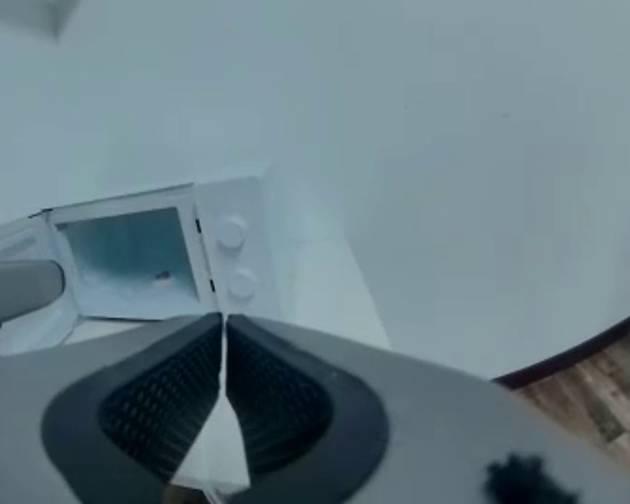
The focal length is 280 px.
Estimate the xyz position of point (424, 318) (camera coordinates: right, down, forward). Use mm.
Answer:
(329, 205, 901)

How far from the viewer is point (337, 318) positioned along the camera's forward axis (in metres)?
0.485

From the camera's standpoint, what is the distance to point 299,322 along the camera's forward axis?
1.576 feet

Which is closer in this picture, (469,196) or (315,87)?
(315,87)

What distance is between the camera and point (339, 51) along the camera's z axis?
603 mm

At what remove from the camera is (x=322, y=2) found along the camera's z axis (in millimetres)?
549

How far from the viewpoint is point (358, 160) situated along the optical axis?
711mm

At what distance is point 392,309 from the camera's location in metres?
0.881

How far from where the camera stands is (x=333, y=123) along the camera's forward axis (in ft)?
2.204

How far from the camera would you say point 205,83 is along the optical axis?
0.609 m

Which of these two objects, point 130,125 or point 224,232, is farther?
point 130,125

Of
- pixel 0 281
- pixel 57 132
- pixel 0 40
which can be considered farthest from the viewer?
pixel 57 132

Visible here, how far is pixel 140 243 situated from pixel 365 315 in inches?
22.66

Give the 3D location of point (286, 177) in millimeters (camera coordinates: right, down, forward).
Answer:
(-68, -189, 719)

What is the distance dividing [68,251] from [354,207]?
676 mm

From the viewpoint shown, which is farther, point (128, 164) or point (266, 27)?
point (128, 164)

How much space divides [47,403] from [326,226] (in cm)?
74.5

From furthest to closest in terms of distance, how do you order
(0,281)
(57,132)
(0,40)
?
(57,132) → (0,40) → (0,281)

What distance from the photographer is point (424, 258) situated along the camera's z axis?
82.4 centimetres

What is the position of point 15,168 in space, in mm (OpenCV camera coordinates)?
(-762, -173, 450)

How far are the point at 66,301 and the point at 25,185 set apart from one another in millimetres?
397

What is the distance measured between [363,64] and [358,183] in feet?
0.982

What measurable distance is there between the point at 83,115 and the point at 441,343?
1348 millimetres
